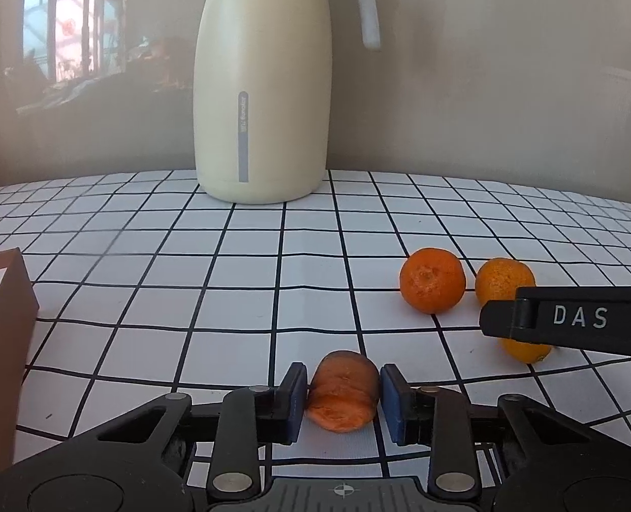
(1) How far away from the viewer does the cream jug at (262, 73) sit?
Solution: I'd estimate 28.3 cm.
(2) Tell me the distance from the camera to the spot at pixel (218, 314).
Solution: Looks like 21.2 cm.
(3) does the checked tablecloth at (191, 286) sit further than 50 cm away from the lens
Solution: nope
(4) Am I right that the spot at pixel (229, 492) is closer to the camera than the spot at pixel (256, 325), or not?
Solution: yep
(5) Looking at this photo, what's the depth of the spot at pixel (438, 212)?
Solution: It's 35.0 cm away.
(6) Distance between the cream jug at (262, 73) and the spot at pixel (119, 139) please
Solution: Around 26.3 cm.
